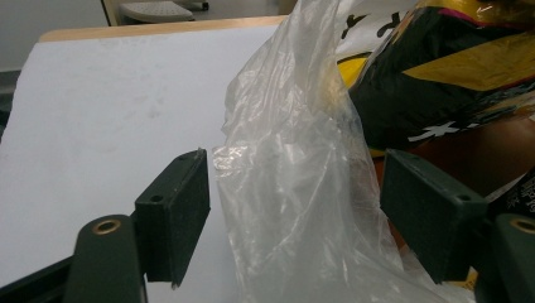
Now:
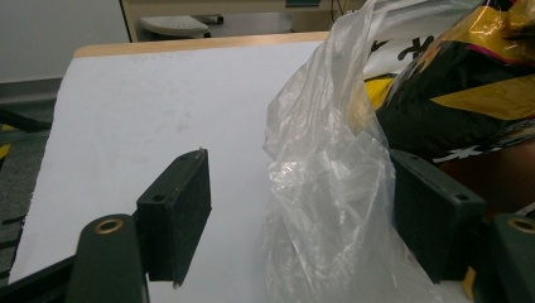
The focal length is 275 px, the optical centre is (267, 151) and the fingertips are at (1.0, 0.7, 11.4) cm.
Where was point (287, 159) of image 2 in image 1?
[237, 143]
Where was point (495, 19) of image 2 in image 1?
out of view
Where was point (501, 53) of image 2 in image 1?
[475, 16]
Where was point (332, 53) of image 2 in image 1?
[299, 26]
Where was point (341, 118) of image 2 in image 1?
[302, 96]
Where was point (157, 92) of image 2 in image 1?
[127, 78]
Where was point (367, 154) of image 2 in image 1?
[322, 135]
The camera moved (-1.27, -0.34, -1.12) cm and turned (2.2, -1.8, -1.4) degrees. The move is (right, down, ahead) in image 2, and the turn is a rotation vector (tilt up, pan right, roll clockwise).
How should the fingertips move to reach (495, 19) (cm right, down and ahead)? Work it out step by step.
In image 1: out of view, so can't triangulate
Estimated depth ≈ 11.7 cm
Right of the camera = (x - centre x) · depth / focal length = (495 - 267) · 11.7 / 275 = 9.7 cm
Down from the camera = (y - centre y) · depth / focal length = (19 - 151) · 11.7 / 275 = -5.6 cm
Offset = (right, down, depth) - fingertips = (9.7, -5.6, 11.7) - (1.0, 0.7, 11.4) = (8.7, -6.3, 0.3) cm
Is that point where the fingertips would close? no
